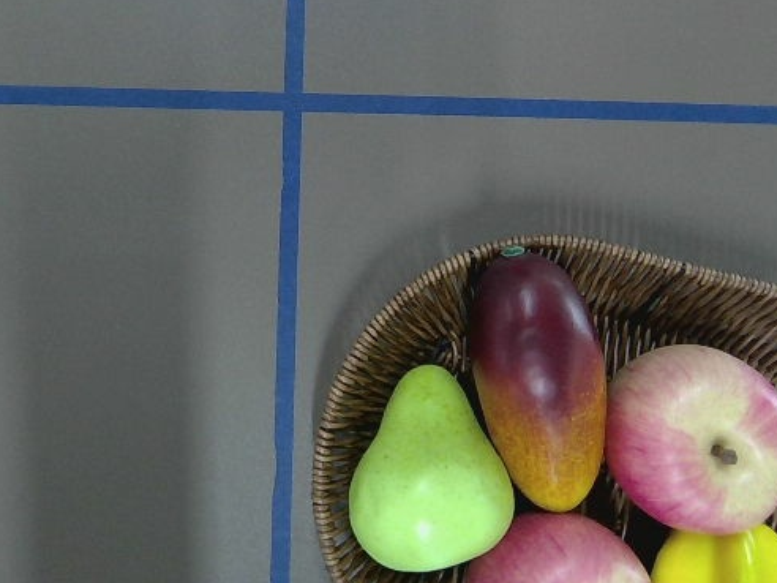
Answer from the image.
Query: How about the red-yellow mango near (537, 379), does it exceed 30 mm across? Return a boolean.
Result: true
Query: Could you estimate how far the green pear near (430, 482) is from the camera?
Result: approximately 31.9 cm
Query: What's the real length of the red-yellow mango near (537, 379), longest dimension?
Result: approximately 11.8 cm
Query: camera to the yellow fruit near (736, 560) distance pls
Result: approximately 31.6 cm
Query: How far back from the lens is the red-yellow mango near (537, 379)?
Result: approximately 31.6 cm
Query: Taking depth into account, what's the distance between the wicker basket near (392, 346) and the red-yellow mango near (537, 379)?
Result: approximately 7.6 cm
